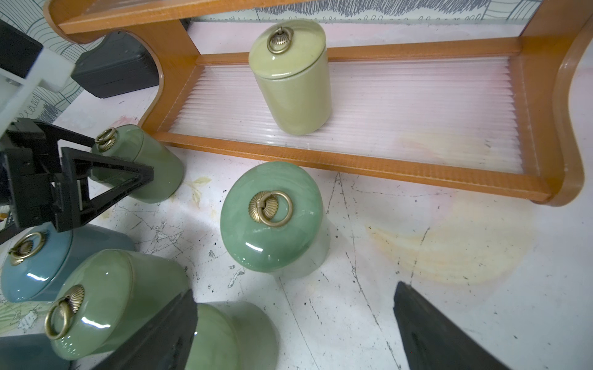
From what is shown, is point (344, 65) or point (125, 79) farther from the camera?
point (125, 79)

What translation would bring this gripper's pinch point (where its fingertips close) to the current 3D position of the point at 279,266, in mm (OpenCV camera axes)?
(-9, 1, 40)

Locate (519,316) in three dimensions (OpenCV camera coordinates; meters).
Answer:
(0.173, 0.097, 0.158)

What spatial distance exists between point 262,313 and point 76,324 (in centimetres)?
13.8

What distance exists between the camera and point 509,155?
0.206 meters

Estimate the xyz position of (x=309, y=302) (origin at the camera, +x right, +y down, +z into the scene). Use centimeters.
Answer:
(1.6, 10.7, 19.7)

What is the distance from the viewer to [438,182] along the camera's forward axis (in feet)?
0.633

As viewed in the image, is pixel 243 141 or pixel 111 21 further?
pixel 243 141

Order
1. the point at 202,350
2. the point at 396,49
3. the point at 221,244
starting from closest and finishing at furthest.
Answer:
the point at 202,350 → the point at 221,244 → the point at 396,49

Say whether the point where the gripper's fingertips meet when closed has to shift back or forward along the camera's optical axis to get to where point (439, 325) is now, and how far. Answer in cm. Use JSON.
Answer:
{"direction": "back", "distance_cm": 2.8}

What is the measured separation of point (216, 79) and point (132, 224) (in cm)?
25.7

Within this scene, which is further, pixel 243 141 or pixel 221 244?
pixel 243 141

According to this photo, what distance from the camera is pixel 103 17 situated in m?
0.196

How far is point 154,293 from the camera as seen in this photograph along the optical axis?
0.185 meters

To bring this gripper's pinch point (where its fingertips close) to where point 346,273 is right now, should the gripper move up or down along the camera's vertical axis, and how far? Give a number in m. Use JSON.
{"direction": "down", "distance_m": 0.032}

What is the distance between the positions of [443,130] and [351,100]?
0.113 metres

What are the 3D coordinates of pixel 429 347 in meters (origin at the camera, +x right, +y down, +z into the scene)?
(0.047, 0.054, 0.072)

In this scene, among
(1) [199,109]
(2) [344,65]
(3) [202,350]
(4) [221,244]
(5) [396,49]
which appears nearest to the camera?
(3) [202,350]

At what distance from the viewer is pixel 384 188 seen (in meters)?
0.225

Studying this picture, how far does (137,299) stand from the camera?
0.169m

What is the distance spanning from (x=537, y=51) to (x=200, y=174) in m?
0.402

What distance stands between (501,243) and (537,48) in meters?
0.184

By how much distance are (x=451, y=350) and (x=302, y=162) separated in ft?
0.632

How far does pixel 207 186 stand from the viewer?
28.7 centimetres

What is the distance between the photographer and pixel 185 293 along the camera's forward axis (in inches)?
3.60

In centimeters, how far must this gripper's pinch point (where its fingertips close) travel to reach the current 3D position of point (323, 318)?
11.8

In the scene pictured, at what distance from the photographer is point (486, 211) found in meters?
0.192
